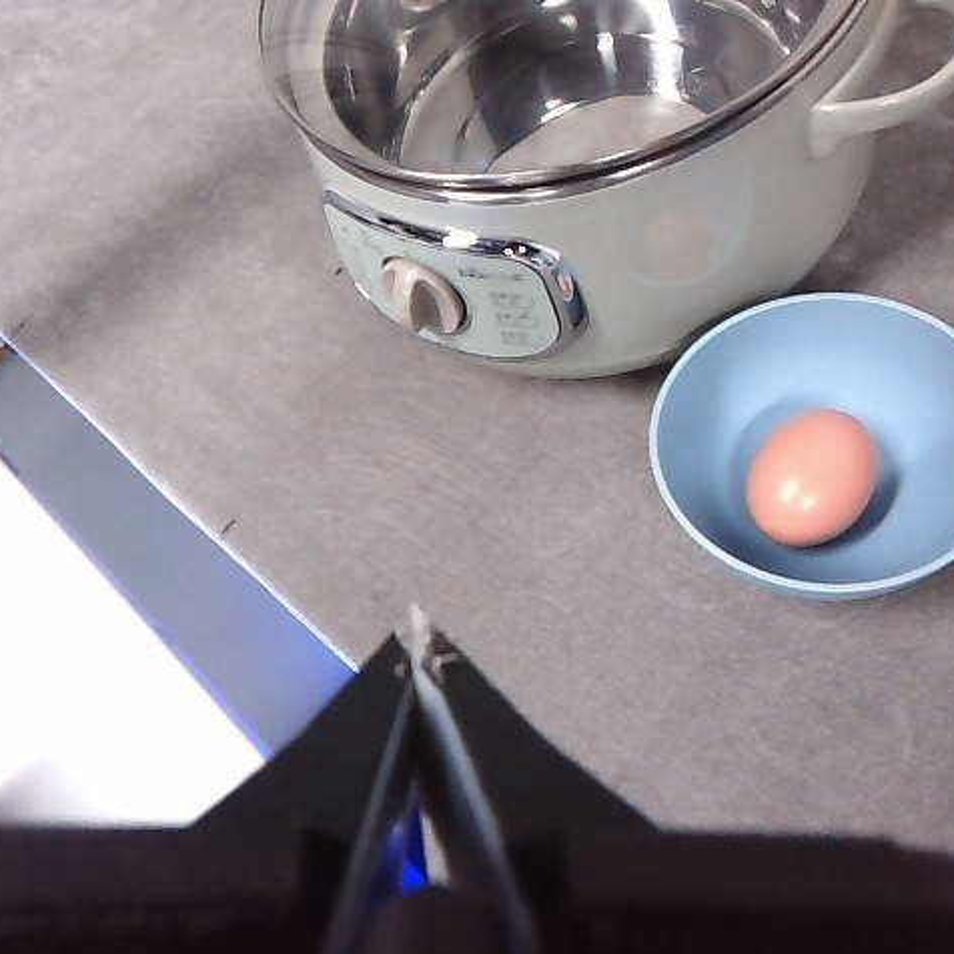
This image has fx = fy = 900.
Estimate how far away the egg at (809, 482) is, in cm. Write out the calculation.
Real size ≈ 5.5 cm
Opposite edges: (780, 541), (843, 414)
Size in the image = √((843 - 780)² + (541 - 414)²) = 142 px
Distance from the camera = focal length · real size / size in the image = 900 · 5.5 / 142 = 34.9 cm
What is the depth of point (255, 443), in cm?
46.9
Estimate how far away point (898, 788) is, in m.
0.319
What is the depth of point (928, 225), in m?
0.412
